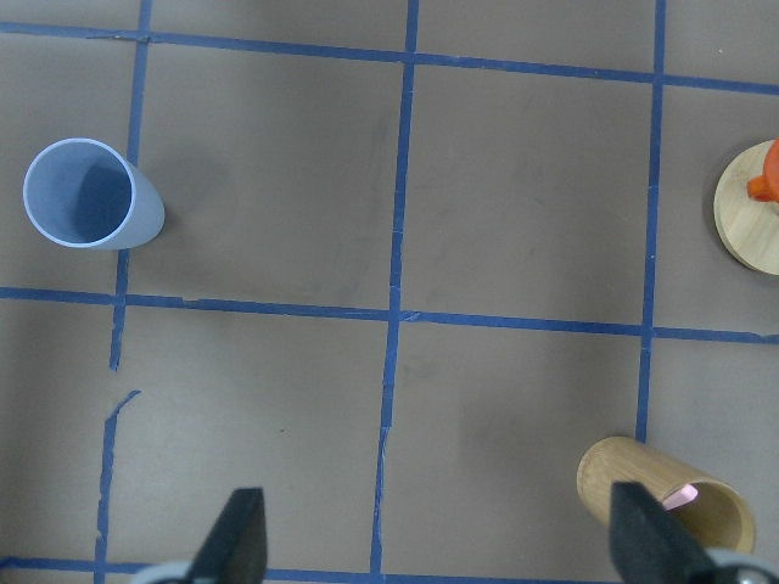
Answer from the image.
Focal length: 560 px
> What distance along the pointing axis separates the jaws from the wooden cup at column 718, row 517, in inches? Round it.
~10 inches.
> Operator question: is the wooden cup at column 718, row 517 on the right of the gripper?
Yes.
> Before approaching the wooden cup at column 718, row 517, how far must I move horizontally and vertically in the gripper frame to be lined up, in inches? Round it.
Right 9 inches, then down 6 inches.
